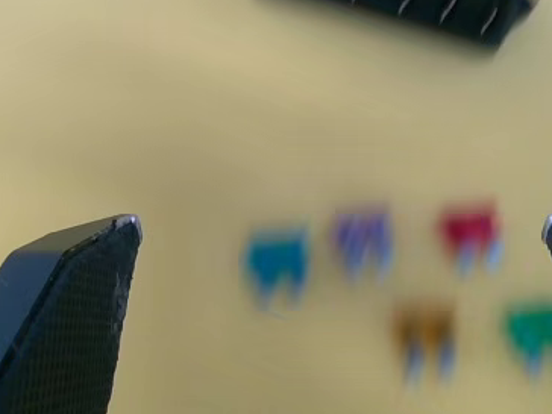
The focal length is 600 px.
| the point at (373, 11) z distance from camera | 8.9 inches. |
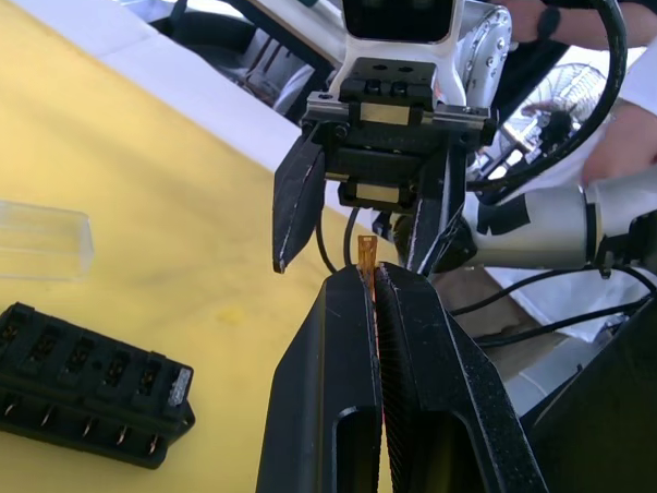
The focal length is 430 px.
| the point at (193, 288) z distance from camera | 11.6 inches. |
